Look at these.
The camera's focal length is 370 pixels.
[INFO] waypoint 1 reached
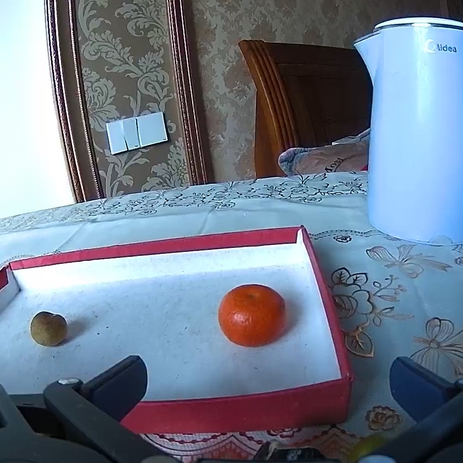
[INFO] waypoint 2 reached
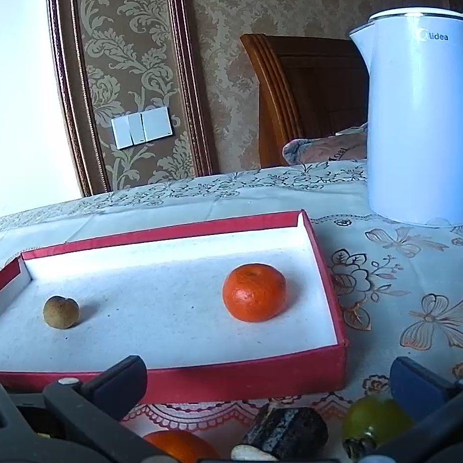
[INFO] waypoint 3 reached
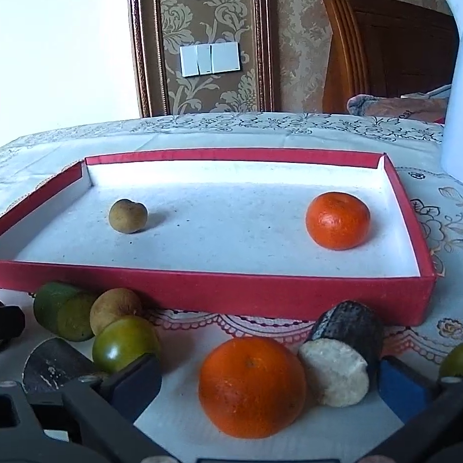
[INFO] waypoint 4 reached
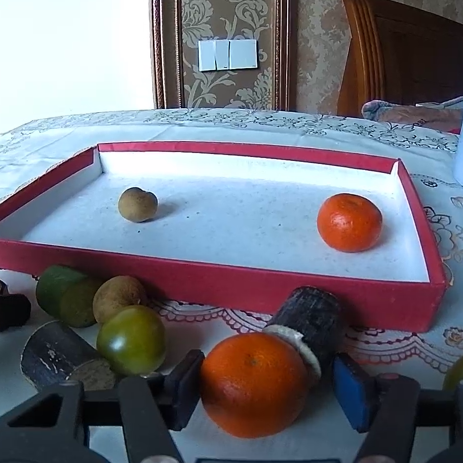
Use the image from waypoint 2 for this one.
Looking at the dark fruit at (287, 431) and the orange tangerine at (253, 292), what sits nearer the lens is the dark fruit.
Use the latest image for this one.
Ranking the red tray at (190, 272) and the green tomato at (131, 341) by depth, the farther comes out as the red tray.
